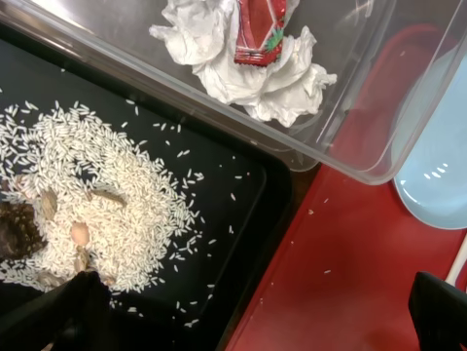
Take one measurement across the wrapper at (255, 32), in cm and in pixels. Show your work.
Real size ≈ 2.9 cm
Opposite edges: (238, 31), (282, 34)
Apparent size = √((282 - 238)² + (34 - 31)²) = 44 px
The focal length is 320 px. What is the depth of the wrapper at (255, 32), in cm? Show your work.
Distance from the camera = focal length × real size / apparent size = 320 × 2.9 / 44 = 21.1 cm
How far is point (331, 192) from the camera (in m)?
0.298
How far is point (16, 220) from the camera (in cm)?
21.9
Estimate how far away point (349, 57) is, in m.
0.276
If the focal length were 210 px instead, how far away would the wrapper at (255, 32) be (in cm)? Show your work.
Distance from the camera = focal length × real size / apparent size = 210 × 2.9 / 44 = 13.8 cm
